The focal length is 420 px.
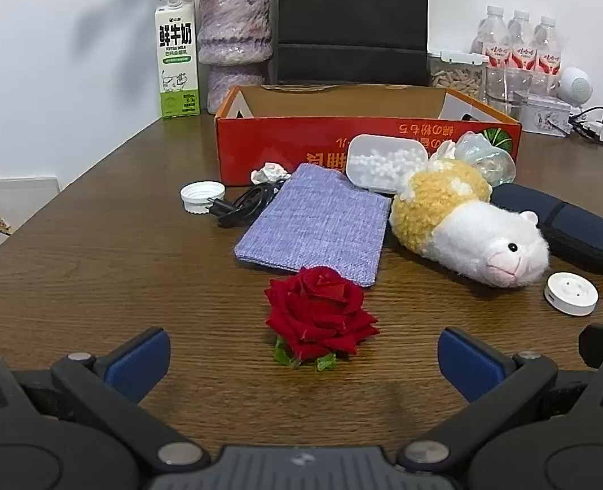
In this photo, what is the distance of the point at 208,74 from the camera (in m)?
0.70

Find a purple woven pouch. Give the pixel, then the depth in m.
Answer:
[317, 224], 0.305 m

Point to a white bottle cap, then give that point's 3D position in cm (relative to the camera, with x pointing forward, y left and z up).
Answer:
(202, 195), at (37.2, 8.9, 4.5)

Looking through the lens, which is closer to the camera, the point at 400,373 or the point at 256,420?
the point at 256,420

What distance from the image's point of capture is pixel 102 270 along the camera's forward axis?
292 millimetres

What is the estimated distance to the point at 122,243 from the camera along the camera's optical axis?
32.8 cm

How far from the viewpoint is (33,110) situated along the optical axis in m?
0.84

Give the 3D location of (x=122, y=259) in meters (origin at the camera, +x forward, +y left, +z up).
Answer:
(0.306, 0.138, -0.012)

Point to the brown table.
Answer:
(83,278)

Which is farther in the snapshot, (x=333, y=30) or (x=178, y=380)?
(x=333, y=30)

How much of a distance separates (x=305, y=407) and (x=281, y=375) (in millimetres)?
25

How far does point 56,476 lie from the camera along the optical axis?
4.8cm

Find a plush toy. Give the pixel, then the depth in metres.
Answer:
(469, 222), 0.261 metres

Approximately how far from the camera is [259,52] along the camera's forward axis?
26.19 inches

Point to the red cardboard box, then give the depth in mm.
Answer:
(286, 137), 374 mm

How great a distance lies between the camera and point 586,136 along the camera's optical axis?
66.7 centimetres

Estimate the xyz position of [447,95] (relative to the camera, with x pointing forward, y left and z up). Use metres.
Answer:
(0.588, -0.224, 0.226)

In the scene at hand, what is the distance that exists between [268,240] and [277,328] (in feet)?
0.32

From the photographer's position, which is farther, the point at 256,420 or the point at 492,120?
the point at 492,120

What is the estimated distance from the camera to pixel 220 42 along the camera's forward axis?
64.3cm

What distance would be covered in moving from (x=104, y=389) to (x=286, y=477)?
0.152ft

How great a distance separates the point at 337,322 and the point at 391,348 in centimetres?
4.1

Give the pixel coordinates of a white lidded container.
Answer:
(384, 162)
